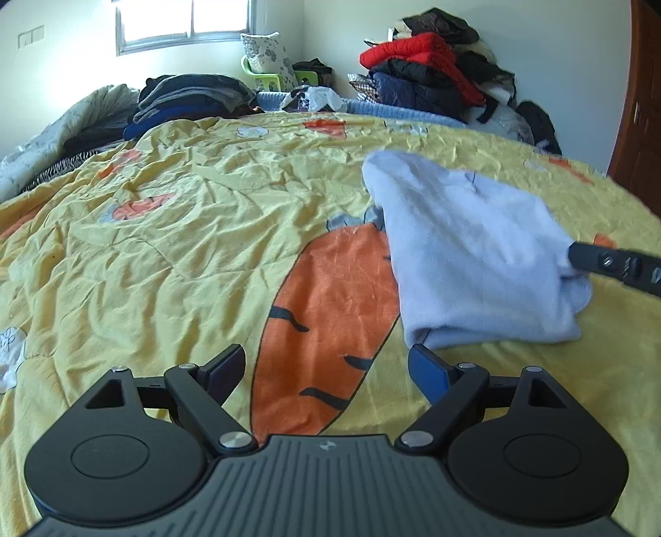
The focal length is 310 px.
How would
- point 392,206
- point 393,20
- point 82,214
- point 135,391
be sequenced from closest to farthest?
point 135,391 < point 392,206 < point 82,214 < point 393,20

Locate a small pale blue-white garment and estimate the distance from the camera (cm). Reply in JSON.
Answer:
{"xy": [475, 248], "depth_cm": 21.4}

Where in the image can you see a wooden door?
(636,103)

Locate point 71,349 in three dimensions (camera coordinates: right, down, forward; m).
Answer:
(-0.172, 0.050, 0.151)

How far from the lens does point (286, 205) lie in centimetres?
29.0

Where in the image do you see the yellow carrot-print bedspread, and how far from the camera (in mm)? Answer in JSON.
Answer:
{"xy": [186, 248], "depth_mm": 242}

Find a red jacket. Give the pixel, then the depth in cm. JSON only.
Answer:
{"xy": [434, 62], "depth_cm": 119.4}

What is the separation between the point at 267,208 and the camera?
29.8 cm

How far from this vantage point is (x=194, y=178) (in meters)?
0.354

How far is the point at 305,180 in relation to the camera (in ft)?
1.144

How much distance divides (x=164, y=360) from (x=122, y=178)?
329 mm

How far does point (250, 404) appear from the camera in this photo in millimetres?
144

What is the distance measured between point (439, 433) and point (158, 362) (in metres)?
0.157

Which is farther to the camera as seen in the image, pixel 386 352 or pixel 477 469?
pixel 386 352

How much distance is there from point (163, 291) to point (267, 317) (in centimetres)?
8.3

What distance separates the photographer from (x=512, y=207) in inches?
10.29

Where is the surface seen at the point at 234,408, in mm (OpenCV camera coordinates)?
(-47, 67, 141)

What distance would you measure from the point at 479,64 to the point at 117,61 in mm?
2157

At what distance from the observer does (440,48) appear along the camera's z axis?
46.57 inches

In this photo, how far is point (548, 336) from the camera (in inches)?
6.58

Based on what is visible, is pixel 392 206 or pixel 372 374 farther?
pixel 392 206
